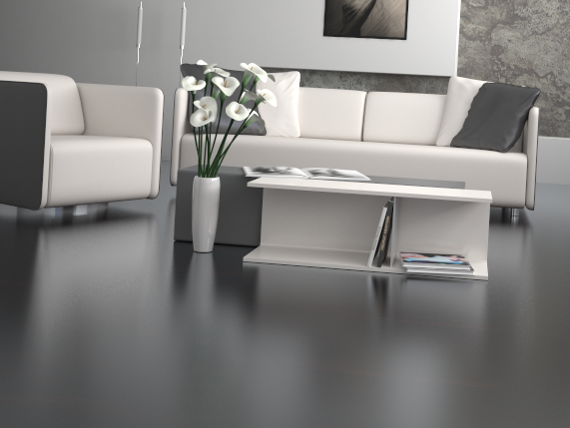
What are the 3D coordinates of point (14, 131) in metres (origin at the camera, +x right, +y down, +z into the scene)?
(-1.32, -0.41, 4.43)

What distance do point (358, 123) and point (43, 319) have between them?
11.5ft

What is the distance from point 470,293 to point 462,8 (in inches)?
197

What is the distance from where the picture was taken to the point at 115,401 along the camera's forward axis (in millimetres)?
2036

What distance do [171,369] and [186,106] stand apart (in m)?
3.46

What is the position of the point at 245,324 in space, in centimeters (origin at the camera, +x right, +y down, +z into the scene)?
(-11, 32, 268)

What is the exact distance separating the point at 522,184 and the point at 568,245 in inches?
35.8

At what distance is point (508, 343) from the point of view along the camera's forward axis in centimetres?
256

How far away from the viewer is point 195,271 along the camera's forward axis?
337 cm

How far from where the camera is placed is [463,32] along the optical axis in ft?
25.0

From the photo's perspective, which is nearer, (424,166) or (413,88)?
(424,166)

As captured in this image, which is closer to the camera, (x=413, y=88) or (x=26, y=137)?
(x=26, y=137)

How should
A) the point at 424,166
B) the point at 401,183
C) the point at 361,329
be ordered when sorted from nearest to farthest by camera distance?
the point at 361,329, the point at 401,183, the point at 424,166

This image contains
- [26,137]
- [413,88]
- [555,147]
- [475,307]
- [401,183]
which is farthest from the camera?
[413,88]

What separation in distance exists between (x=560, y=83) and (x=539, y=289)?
184 inches

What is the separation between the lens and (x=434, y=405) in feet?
6.74

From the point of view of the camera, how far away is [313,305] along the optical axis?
2.92m

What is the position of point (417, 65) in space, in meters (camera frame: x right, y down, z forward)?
(1.15, -1.28, 7.50)

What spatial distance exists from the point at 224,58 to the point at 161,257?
4589 millimetres

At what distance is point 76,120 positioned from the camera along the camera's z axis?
513 centimetres

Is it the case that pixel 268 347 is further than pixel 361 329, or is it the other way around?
pixel 361 329

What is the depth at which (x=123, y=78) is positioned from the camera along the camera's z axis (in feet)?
26.9

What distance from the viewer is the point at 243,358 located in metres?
2.36
